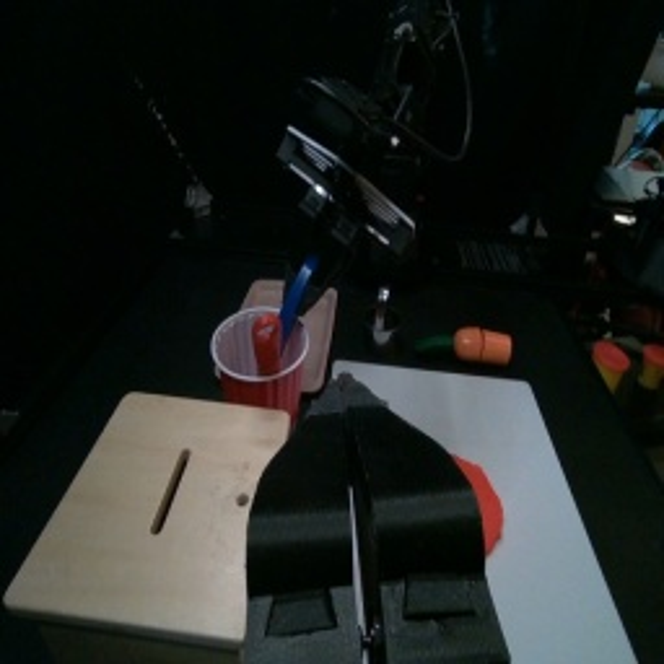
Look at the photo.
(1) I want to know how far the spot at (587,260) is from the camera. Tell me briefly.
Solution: Close to 696 millimetres.
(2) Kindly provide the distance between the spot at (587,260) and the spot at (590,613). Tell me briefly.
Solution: 514 millimetres
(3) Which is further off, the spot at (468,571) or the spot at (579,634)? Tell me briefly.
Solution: the spot at (579,634)
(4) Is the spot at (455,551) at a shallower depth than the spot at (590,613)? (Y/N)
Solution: Y
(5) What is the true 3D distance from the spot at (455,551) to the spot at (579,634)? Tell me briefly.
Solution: That's roughly 325 millimetres.
